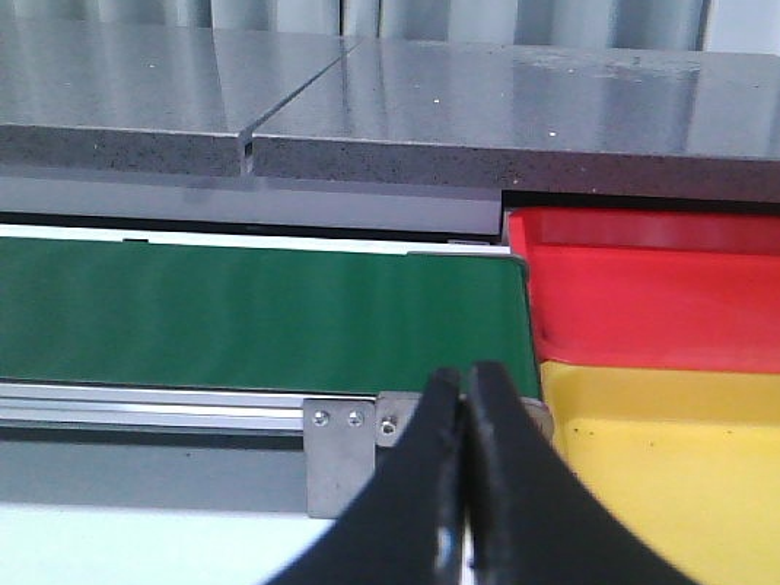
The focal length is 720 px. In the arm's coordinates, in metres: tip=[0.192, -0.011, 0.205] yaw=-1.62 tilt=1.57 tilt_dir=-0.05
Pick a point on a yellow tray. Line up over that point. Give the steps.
Yellow tray: at (744, 474)
Where the gripper would land: below the picture
Gap right in the picture ≈ 0.142 m
Gap up in the picture ≈ 0.215 m
Picture right, in the arm's axes = (cos(yaw), sin(yaw)) = (cos(-1.62), sin(-1.62)) = (-0.049, -0.999)
Picture up, in the arm's axes = (-sin(yaw), cos(yaw)) = (0.999, -0.049)
Move = gap right × picture right + gap up × picture up = 0.142 × (-0.049, -0.999) + 0.215 × (0.999, -0.049) = (0.208, -0.152) m
Goal = tip + move = (0.192, -0.011) + (0.208, -0.152) = (0.400, -0.163) m
Distance to move = √(0.208² + (-0.152)²) = 0.258 m
Already lined up (within 0.02 m)? 0.258 ≥ 0.02, so no
